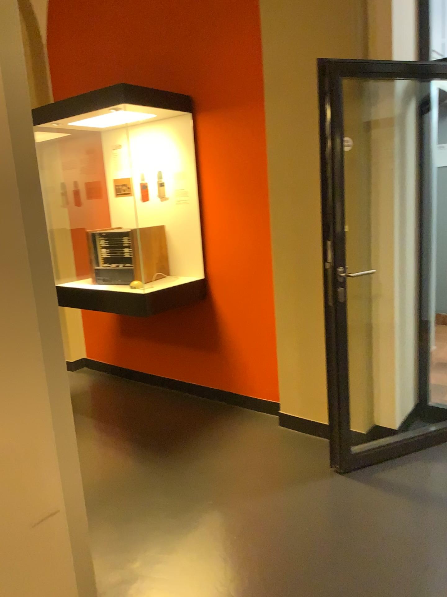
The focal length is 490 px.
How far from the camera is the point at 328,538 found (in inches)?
82.1

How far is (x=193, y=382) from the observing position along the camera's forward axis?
3715 millimetres

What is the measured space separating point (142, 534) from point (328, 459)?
1039 millimetres

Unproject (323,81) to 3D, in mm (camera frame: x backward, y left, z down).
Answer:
(-2271, -465, -965)

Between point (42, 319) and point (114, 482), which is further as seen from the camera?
point (114, 482)

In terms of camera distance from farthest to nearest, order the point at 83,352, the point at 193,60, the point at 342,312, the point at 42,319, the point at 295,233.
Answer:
1. the point at 83,352
2. the point at 193,60
3. the point at 295,233
4. the point at 342,312
5. the point at 42,319

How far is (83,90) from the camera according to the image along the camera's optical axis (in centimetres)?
381

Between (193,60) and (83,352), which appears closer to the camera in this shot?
(193,60)

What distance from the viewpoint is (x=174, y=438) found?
305 cm

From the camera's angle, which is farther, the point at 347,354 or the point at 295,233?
the point at 295,233

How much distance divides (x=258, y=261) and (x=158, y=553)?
175 cm

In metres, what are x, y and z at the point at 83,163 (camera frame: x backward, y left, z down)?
(-4.05, 1.14, -1.05)

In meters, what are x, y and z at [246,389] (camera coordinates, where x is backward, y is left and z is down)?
(-3.44, -0.17, 0.68)

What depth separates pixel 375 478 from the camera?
2502 mm

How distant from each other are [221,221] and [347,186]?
3.18 ft

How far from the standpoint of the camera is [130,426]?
3.24 meters

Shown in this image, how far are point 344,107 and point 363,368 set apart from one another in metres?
1.39

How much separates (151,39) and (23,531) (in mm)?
3220

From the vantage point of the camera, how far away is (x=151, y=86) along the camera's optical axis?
337 cm

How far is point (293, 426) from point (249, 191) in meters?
1.49

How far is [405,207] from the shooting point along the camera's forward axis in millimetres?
2732

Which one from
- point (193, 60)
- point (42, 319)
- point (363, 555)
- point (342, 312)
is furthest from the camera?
point (193, 60)

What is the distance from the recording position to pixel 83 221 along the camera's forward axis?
13.6 ft
